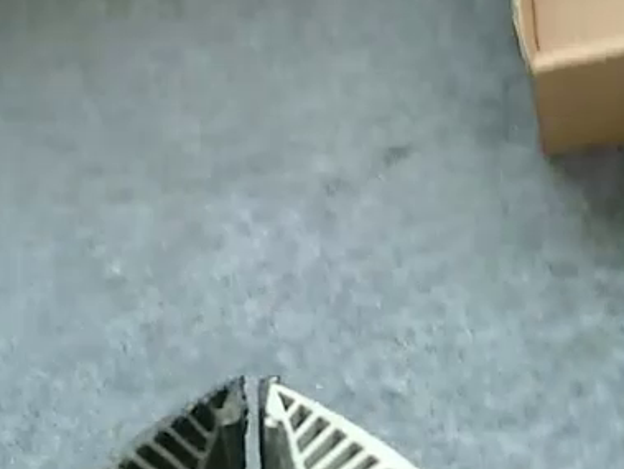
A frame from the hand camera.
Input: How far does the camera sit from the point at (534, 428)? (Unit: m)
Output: 0.205 metres
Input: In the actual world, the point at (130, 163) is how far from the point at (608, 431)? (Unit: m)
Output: 0.201 metres
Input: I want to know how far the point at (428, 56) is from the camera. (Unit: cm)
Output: 26.6 centimetres
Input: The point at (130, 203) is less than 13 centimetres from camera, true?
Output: No
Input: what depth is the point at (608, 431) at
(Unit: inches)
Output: 7.8 inches
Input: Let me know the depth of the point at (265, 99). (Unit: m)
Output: 0.286 metres
